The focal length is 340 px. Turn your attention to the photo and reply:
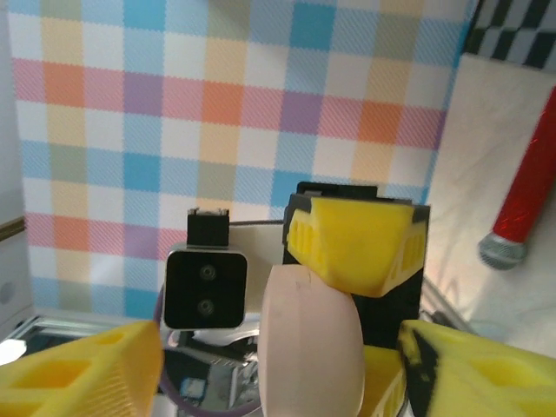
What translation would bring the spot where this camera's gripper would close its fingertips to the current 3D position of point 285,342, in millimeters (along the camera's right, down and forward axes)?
(1, -4, -13)

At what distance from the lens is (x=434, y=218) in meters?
0.691

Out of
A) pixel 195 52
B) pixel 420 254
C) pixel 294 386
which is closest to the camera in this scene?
pixel 294 386

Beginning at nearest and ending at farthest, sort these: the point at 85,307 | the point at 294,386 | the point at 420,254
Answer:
the point at 294,386 < the point at 420,254 < the point at 85,307

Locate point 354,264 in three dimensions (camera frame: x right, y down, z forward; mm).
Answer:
(23, 15, 96)

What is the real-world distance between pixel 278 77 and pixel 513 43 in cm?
42.3

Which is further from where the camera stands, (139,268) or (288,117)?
(139,268)

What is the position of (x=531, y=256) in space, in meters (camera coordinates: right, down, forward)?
(0.327, 0.060, 0.429)

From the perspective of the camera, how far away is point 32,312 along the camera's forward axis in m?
0.903

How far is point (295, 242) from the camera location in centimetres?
14.0

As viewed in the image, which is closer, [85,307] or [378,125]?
[378,125]

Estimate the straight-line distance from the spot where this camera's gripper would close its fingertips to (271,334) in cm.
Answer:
1.4

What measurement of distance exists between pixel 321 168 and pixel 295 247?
25.99 inches

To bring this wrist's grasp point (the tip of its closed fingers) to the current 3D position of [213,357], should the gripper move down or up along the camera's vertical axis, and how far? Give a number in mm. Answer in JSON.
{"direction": "down", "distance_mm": 180}

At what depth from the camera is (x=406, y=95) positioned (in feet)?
2.414

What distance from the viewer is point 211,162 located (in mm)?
783

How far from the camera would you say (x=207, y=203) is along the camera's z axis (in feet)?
2.655

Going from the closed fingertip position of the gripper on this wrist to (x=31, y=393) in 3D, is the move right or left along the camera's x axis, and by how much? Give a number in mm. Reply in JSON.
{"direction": "left", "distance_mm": 43}

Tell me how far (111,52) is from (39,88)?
185mm

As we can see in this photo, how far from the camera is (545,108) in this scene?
15.20 inches

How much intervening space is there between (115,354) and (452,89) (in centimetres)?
83.5

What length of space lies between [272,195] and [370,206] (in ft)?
2.268

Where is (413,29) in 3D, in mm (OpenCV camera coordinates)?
(290, -374, 701)

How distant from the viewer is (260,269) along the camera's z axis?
0.619 feet

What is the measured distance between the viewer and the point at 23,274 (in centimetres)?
241.4

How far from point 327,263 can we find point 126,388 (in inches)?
2.28

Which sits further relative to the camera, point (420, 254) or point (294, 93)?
point (294, 93)
